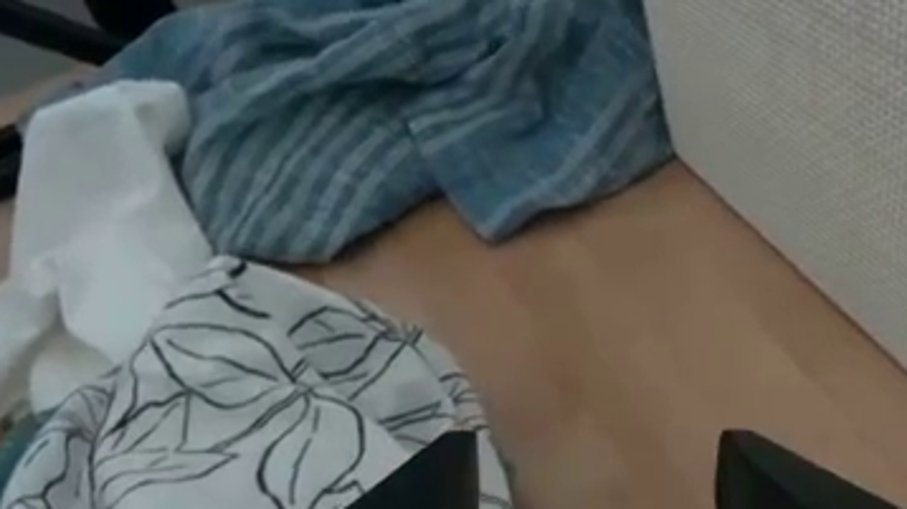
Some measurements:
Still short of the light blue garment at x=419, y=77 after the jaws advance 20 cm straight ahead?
Yes
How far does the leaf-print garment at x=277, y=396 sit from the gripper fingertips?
16.0 cm
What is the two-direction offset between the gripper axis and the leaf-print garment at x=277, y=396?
Left 8.4 cm; down 5.2 cm
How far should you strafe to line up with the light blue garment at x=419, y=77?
Left 7.1 cm
